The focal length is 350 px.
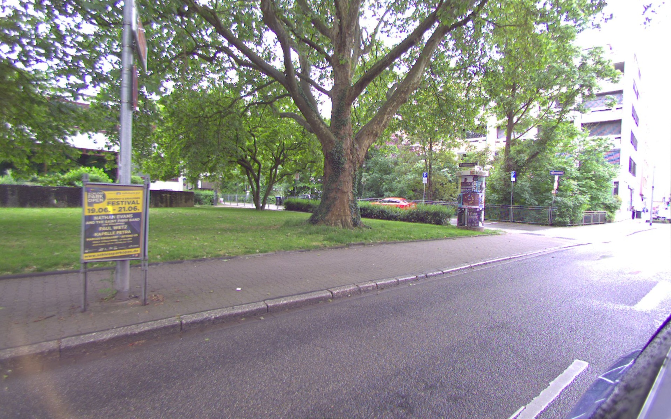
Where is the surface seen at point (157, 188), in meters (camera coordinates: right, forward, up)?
(-15.30, 30.61, 1.43)

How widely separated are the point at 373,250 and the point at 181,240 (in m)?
5.02

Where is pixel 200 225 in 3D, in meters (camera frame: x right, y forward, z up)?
(-4.86, 12.93, -0.70)

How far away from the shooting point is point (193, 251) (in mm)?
7532

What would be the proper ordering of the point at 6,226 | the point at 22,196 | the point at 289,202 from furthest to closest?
the point at 289,202 → the point at 22,196 → the point at 6,226

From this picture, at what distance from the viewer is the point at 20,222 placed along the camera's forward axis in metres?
11.4

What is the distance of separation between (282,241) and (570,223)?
21766mm

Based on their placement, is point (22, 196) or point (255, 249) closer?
point (255, 249)

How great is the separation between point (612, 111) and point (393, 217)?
32462 millimetres

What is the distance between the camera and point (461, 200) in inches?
655

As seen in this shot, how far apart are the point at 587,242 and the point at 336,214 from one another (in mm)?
10860

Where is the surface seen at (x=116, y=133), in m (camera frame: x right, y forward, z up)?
(-8.97, 14.49, 2.91)

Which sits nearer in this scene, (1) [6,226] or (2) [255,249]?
(2) [255,249]

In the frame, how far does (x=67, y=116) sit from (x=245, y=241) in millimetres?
7690

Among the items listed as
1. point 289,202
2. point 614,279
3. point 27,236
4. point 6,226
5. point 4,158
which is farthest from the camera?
point 289,202

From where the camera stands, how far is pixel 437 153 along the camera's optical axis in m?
32.9

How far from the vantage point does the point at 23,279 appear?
5291 mm

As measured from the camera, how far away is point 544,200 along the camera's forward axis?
24599 mm

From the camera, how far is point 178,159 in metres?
21.3

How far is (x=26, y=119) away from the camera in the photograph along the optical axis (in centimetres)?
1249

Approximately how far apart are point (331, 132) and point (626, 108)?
135 ft

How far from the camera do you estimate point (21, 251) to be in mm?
6514

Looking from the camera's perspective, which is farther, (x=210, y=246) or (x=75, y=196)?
(x=75, y=196)
